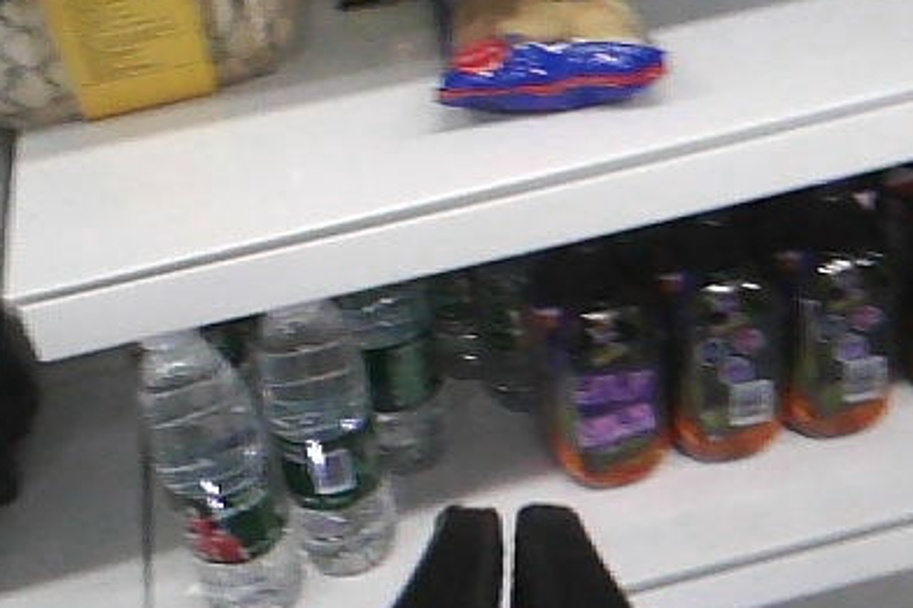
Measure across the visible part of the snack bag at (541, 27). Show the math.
Actual size ≈ 10.6 cm
Opposite edges: (446, 27), (641, 27)
Size in the image = 641 − 446 = 195 px
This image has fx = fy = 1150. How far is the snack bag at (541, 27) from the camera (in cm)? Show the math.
Depth = focal length × actual size / size in the image = 1150 × 10.6 / 195 = 62.5 cm
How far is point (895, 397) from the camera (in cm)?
78.3
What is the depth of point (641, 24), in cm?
58.7
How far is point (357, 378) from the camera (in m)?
0.659
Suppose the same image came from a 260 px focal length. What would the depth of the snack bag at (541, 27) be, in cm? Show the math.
Depth = focal length × actual size / size in the image = 260 × 10.6 / 195 = 14.1 cm
